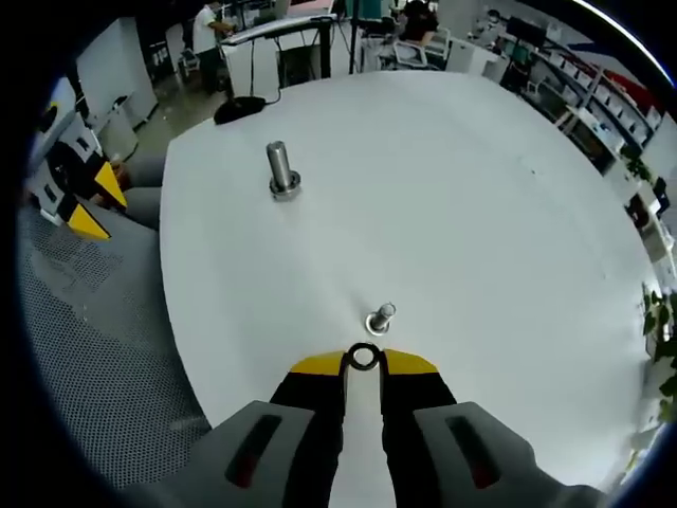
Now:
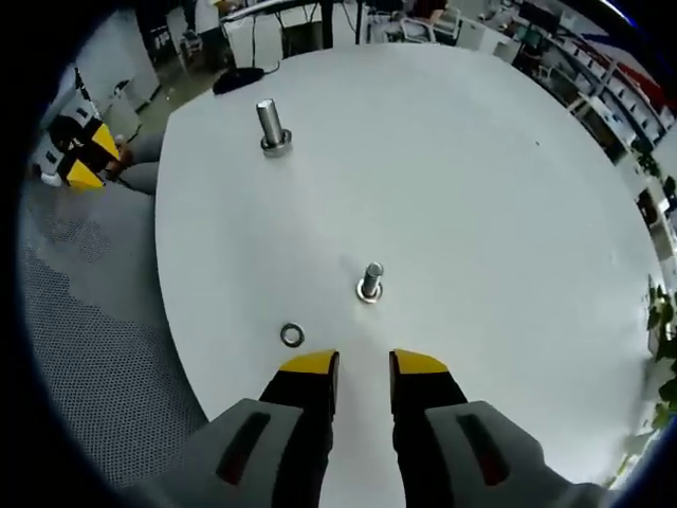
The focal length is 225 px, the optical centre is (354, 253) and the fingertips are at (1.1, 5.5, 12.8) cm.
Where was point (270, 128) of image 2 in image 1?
[279, 171]
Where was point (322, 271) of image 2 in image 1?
[332, 309]
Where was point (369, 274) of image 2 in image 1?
[382, 314]
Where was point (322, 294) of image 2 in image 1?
[332, 330]
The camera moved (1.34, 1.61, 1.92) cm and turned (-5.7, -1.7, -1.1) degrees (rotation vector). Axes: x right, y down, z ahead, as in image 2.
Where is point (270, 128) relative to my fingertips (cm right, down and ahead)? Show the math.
In image 1: (279, 171)
Lens distortion: too large to triangulate
Estimated depth ≈ 19.4 cm
Right of the camera ≈ -8.7 cm
Down from the camera ≈ -12.9 cm
From the fingertips = (right, down, depth) - fingertips = (-8.7, -12.9, 19.4) - (1.1, 5.5, 12.8) = (-9.8, -18.4, 6.6) cm
Would the fingertips close on that exact spot? no
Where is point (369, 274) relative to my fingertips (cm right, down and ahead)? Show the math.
In image 1: (382, 314)
Lens distortion: too large to triangulate
Estimated depth ≈ 13.7 cm
Right of the camera = (x - centre x) · depth / focal length = (369 - 354) · 13.7 / 225 = 0.9 cm
Down from the camera = (y - centre y) · depth / focal length = (274 - 253) · 13.7 / 225 = 1.3 cm
From the fingertips = (right, down, depth) - fingertips = (0.9, 1.3, 13.7) - (1.1, 5.5, 12.8) = (-0.2, -4.2, 0.9) cm
Would the fingertips close on that exact spot? no
